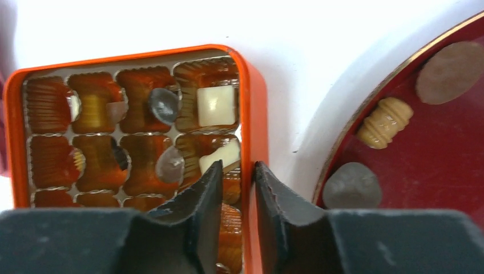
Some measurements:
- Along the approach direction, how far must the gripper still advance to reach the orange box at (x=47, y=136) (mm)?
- The orange box: 40 millimeters.
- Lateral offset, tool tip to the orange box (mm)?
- For the orange box: 149 millimeters left.
